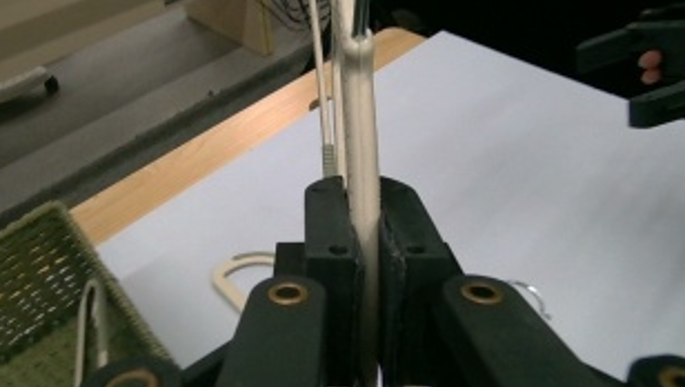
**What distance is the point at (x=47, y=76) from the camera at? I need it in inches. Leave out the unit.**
67.9

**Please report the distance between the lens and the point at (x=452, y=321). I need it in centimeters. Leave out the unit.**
6.7

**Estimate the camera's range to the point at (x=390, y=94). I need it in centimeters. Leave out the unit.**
67.1

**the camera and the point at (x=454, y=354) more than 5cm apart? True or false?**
true

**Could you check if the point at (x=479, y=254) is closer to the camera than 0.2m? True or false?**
false

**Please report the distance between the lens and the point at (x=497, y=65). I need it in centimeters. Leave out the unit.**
71.7

